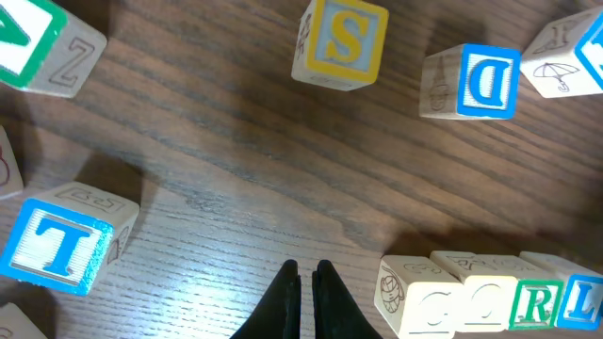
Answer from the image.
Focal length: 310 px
need distance the spot at pixel (261, 39) to the spot at pixel (437, 64)
In cm, please. Tell me briefly. -> It's about 8.4 cm.
The spot at pixel (562, 246) is how far from the camera, in cm? Tell me briefly. -> I'd say 19.4 cm.
Tell me the distance from the camera to the spot at pixel (261, 39). In cm, please. Tell me briefly. -> It's 14.0 cm away.
